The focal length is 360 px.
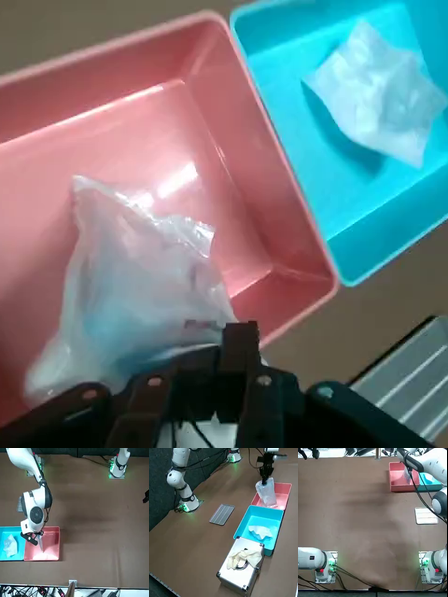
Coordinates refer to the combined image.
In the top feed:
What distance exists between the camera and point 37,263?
33.0cm

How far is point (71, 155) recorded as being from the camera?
33.8 centimetres

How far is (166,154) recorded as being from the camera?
366 mm

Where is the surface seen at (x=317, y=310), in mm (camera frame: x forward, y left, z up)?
(427, -113, -104)

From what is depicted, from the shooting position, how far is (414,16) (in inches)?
18.06

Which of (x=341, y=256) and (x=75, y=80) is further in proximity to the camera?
(x=341, y=256)

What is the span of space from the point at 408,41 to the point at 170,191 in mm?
379

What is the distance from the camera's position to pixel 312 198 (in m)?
0.424

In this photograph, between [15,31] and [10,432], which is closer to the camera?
[10,432]

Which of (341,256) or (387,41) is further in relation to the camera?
(387,41)

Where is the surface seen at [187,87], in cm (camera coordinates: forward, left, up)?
(37.0, 3.6, 13.9)

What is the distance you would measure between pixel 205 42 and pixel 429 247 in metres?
0.399

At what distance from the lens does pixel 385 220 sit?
42.6cm

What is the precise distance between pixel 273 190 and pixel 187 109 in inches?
5.04

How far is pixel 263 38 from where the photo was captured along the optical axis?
37.3 cm

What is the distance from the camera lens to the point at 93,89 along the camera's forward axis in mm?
300

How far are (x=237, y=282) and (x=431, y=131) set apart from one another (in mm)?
345
